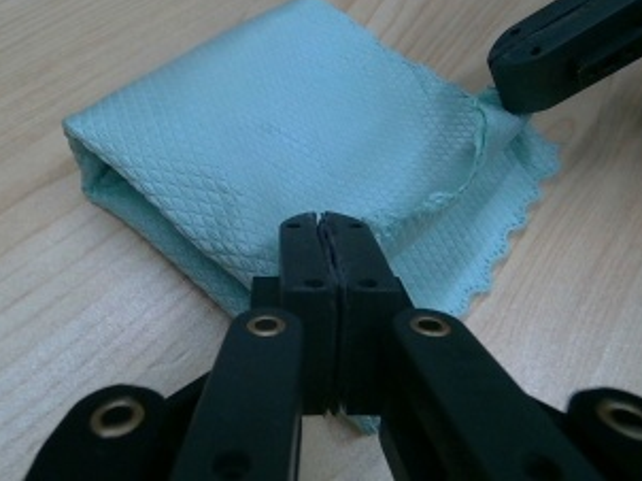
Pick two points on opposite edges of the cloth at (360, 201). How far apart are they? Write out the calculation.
Real size ≈ 11.4 cm
Endpoints: (147, 77), (489, 276)
Size in pixels = √((489 - 147)² + (276 - 77)²) = 396 px
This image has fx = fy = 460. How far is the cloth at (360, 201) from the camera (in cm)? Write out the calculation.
Depth = focal length · real size / size in pixels = 460 · 11.4 / 396 = 13.2 cm
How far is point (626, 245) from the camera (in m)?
0.151
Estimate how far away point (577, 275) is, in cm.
14.3
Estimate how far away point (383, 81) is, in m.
0.171
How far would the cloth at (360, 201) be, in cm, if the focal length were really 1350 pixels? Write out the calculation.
Depth = focal length · real size / size in pixels = 1350 · 11.4 / 396 = 38.9 cm
